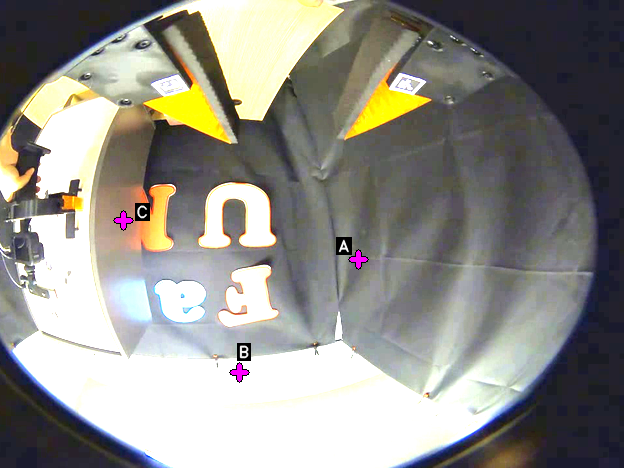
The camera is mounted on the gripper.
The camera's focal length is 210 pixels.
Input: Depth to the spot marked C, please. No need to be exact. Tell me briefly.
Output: Roughly 17 inches.
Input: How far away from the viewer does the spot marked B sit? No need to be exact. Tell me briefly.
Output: 40 inches or so.
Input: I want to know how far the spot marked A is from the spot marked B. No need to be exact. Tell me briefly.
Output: Best guess: 45 inches.
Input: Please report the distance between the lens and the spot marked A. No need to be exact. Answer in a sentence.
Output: It's 34 inches away.
